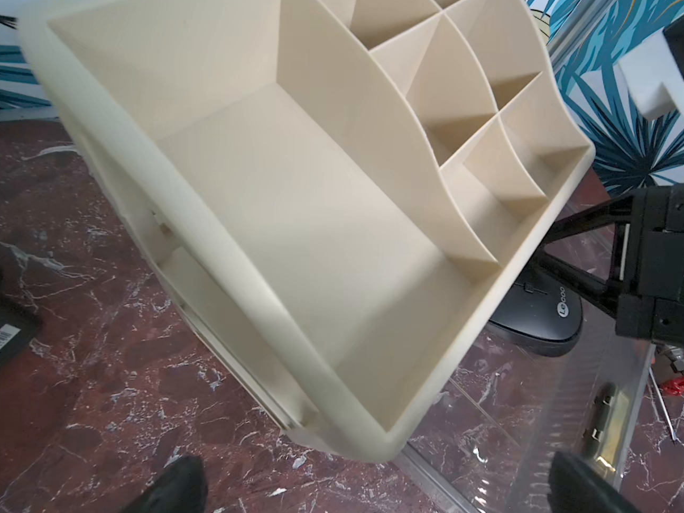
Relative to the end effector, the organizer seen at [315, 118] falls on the left.
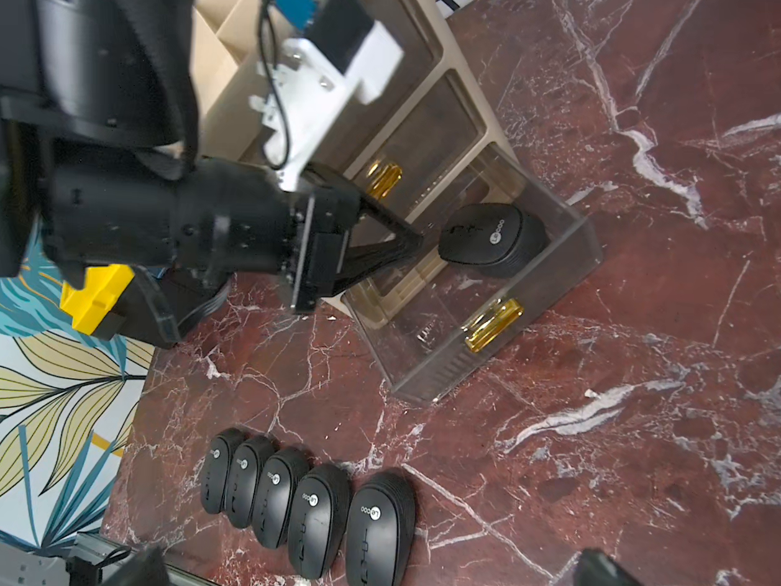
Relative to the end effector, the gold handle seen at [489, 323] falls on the right.
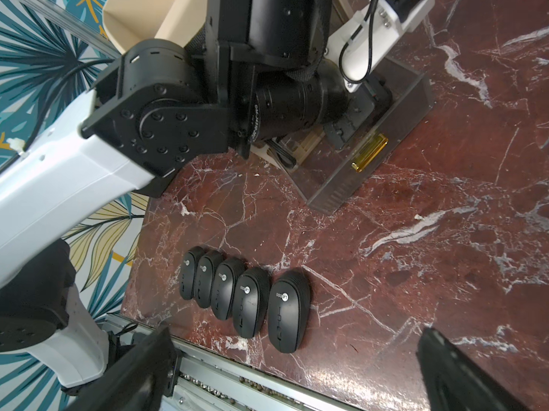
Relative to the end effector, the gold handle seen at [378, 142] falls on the right.
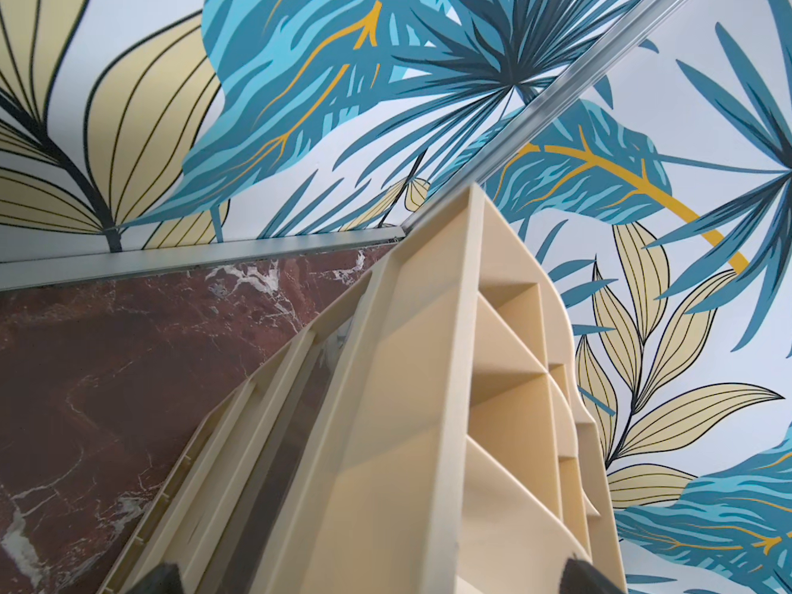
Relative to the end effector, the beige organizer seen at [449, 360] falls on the right.
